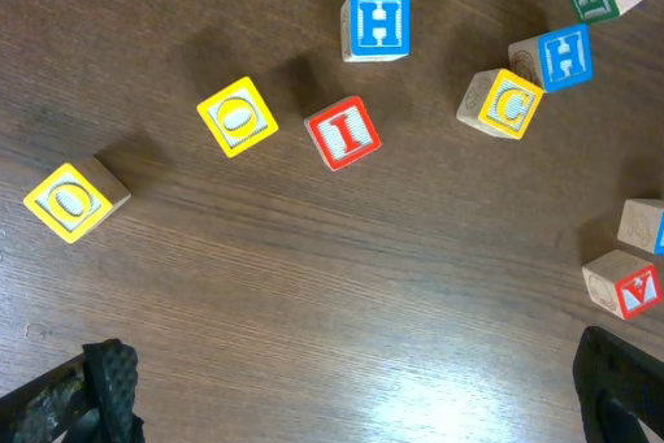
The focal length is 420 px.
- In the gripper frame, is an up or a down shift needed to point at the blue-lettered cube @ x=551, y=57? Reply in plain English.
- It's up.
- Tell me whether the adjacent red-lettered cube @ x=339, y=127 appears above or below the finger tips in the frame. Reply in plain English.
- In the frame, the adjacent red-lettered cube @ x=339, y=127 is above the finger tips.
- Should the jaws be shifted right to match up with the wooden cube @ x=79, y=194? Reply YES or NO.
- NO
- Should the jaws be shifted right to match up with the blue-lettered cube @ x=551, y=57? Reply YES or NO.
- YES
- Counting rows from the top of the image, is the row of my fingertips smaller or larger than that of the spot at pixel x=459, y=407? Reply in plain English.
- The row number is smaller for the fingertips.
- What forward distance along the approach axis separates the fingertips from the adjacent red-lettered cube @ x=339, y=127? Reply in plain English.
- 5.7 in more.
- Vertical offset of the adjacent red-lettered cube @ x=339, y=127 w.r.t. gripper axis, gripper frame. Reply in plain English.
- I'd say 0.6 in up.
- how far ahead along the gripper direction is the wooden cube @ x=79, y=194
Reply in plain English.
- Estimated 4.7 in.
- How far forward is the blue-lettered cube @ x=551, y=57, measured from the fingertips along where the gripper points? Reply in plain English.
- The blue-lettered cube @ x=551, y=57 is 6.8 in ahead.
